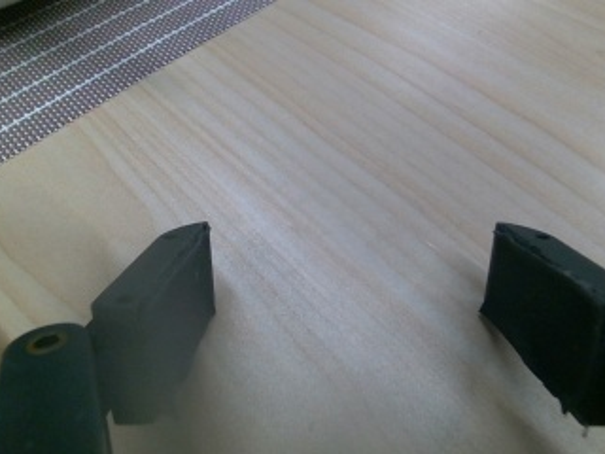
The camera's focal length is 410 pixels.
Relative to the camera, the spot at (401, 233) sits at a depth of 0.12 meters.
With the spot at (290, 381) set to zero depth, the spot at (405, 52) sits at 0.06 meters.
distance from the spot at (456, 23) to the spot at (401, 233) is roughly 0.10 meters
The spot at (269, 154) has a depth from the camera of 0.13 meters.
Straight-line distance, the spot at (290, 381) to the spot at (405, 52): 0.12 meters.
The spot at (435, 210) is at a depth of 0.12 meters.
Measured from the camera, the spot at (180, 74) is 0.15 meters away.
